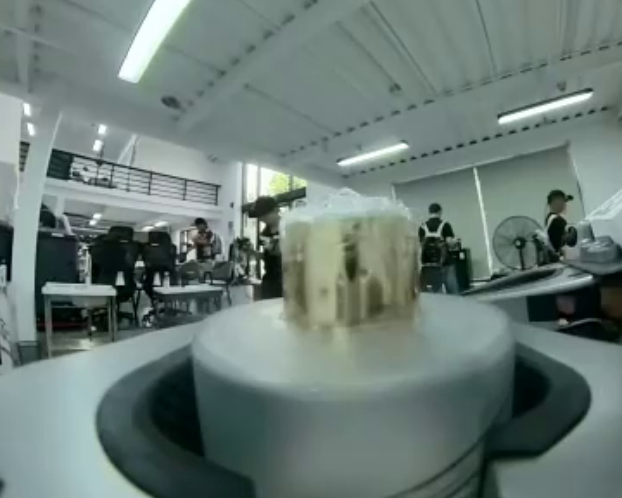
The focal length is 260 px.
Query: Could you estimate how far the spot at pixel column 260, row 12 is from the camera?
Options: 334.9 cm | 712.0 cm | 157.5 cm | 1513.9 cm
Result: 157.5 cm
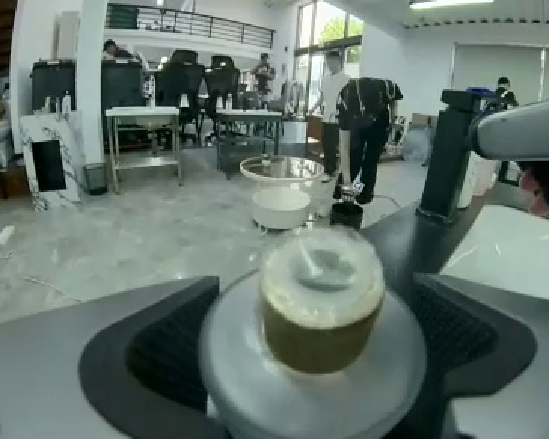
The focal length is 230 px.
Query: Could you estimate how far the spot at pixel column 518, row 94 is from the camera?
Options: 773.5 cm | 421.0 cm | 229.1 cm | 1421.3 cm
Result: 229.1 cm
